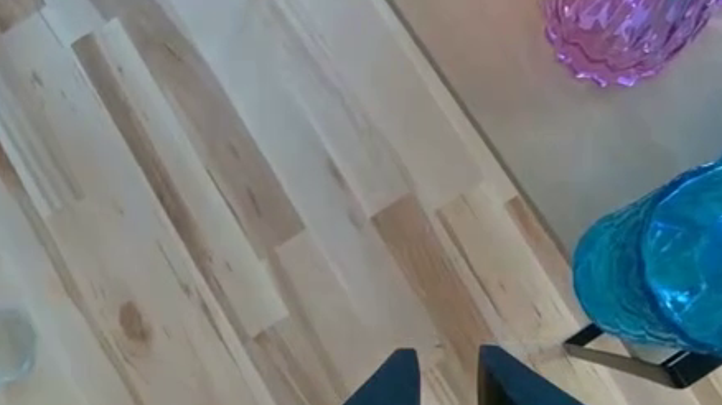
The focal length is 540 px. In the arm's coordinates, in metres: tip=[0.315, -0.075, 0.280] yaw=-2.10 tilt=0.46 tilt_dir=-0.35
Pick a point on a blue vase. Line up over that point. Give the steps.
Blue vase: at (711, 267)
Going straight down, the gripper lands at: (447, 341)
Offset right in the picture ≈ 0.073 m
Offset up in the picture ≈ 0.025 m
Picture right, in the arm's axes = (cos(yaw), sin(yaw)) = (cos(-2.10), sin(-2.10)) = (-0.505, -0.863)
Picture up, in the arm's axes = (-sin(yaw), cos(yaw)) = (0.863, -0.505)
Move = offset right * picture right + offset up * picture up = 0.073 * (-0.505, -0.863) + 0.025 * (0.863, -0.505) = (-0.015, -0.076) m
Target = tip + move = (0.315, -0.075) + (-0.015, -0.076) = (0.300, -0.151) m
Length of the move = sqrt((-0.015)^2 + (-0.076)^2) = 0.077 m
Lined up before the move (within 0.02 m)? 0.077 >= 0.02, so no
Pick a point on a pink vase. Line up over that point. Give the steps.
Pink vase: at (623, 23)
Going straight down, the gripper lands at: (447, 341)
Offset right in the picture ≈ 0.072 m
Offset up in the picture ≈ 0.132 m
Picture right, in the arm's axes = (cos(yaw), sin(yaw)) = (cos(-2.10), sin(-2.10)) = (-0.505, -0.863)
Picture up, in the arm's axes = (-sin(yaw), cos(yaw)) = (0.863, -0.505)
Move = offset right * picture right + offset up * picture up = 0.072 * (-0.505, -0.863) + 0.132 * (0.863, -0.505) = (0.078, -0.129) m
Target = tip + move = (0.315, -0.075) + (0.078, -0.129) = (0.393, -0.204) m
Length of the move = sqrt(0.078^2 + (-0.129)^2) = 0.151 m
Lined up before the move (within 0.02 m)? 0.151 >= 0.02, so no
